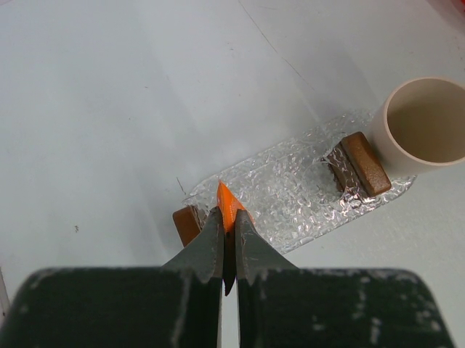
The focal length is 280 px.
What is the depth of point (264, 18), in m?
0.384
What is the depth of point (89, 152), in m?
0.364
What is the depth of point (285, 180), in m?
0.332
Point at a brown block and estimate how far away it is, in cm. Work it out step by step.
Position in the image: (187, 221)
Endpoints: (177, 229), (199, 221)
Size in the image = sqrt((199 - 177)**2 + (229 - 221)**2) = 23 px
True size ~ 2.1 cm
Distance from the camera = focal length * true size / size in the image = 280 * 2.1 / 23 = 25.6 cm
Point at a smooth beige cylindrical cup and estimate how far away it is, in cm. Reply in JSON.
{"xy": [425, 123], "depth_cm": 27.5}
